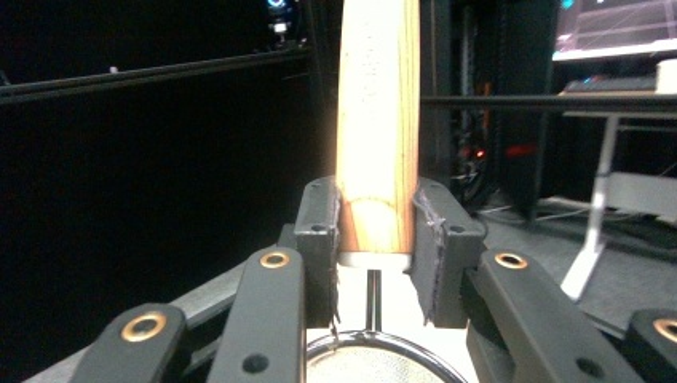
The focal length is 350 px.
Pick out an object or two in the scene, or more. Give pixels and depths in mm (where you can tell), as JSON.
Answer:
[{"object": "mesh ring", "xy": [376, 359]}, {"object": "handle", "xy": [379, 120], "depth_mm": 101}]

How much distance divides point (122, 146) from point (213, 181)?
356 mm

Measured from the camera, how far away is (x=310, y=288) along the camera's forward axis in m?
0.080

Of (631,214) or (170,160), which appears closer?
(170,160)

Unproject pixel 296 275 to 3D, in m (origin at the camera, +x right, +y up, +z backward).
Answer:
(-0.008, -0.016, -0.068)

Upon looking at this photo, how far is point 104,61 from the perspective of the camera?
107.3cm

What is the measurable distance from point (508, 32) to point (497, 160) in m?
0.699

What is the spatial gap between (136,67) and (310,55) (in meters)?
0.617

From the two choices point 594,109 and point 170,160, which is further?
point 170,160

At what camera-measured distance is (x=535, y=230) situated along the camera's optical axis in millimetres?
1725

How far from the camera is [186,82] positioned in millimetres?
1259

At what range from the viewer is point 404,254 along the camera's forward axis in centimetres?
9.8

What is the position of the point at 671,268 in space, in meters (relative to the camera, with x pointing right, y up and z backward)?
(1.297, -0.297, -1.337)

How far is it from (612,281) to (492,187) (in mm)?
849

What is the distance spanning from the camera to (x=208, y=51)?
1.295m

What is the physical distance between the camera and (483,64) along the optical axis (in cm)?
176.0

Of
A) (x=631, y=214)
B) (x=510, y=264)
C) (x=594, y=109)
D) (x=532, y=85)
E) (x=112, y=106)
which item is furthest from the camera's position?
(x=631, y=214)

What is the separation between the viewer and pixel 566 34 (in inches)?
51.45
